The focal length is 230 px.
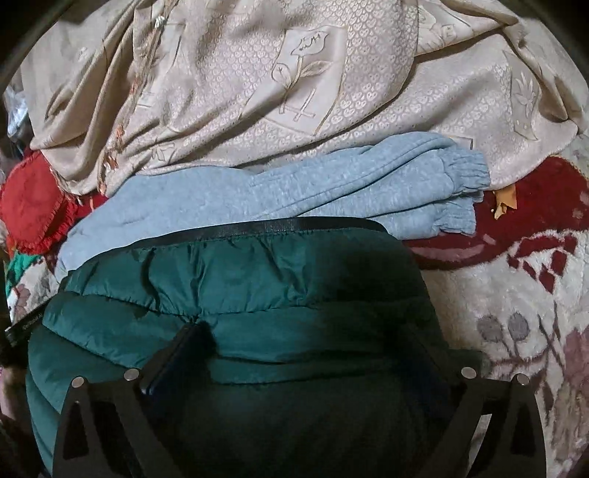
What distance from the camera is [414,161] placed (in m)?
0.185

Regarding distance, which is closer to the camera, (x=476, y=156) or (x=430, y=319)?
(x=430, y=319)

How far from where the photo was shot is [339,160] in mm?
223

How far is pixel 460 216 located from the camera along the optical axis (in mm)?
172

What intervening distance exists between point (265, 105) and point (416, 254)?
242mm

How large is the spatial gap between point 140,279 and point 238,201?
139 millimetres

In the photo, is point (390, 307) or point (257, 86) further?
point (257, 86)

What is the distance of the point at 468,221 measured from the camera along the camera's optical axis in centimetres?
16.9

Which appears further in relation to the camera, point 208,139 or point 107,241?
point 107,241

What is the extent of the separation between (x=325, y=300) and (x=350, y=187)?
13.3 cm

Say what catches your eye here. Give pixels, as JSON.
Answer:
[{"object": "red frilled cushion", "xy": [33, 209]}, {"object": "floral blanket", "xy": [515, 313]}, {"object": "dark green quilted jacket", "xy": [257, 279]}]

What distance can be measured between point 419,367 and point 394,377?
0.016 metres

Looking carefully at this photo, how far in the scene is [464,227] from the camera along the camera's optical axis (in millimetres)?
170

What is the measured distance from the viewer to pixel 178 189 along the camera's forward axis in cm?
27.8

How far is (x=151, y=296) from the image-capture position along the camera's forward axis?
11.9 centimetres

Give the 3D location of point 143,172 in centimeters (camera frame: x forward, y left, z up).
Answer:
(29.7, 25.8, 14.6)

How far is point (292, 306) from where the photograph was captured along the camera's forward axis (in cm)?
11.0

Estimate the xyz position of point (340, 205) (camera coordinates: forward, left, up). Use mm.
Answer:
(205, -41, 51)
